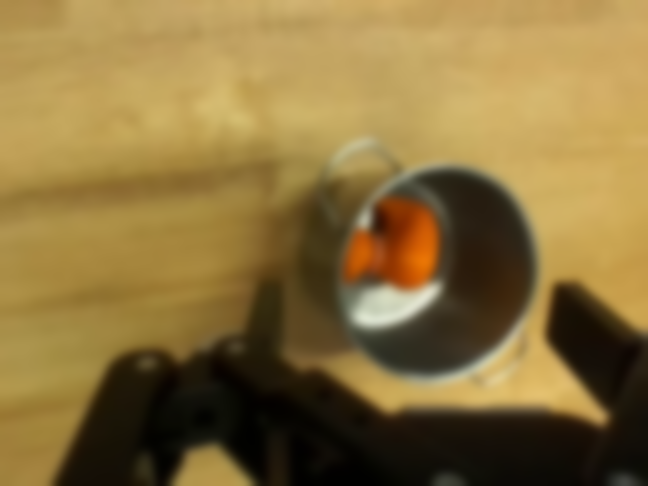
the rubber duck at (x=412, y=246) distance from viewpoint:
24.5 centimetres
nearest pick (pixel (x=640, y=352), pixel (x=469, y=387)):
pixel (x=640, y=352)
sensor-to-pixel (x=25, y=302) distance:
22.4 centimetres
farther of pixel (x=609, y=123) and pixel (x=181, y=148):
pixel (x=609, y=123)
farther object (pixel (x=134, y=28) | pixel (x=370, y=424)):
pixel (x=134, y=28)
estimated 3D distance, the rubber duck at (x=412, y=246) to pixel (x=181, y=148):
12.1 centimetres
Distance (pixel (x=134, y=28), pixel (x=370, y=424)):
20.9 centimetres
